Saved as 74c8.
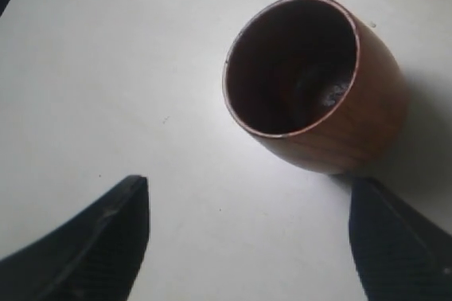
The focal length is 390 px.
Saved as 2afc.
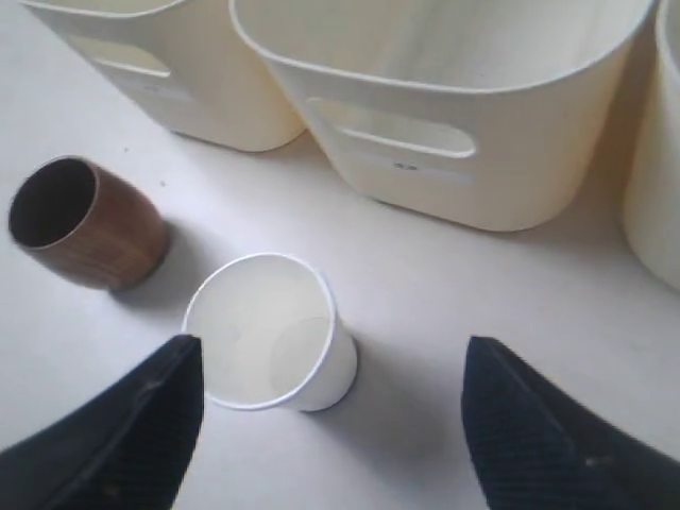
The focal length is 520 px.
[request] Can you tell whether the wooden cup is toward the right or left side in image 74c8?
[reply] Right.
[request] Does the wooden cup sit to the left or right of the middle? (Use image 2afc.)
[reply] Left.
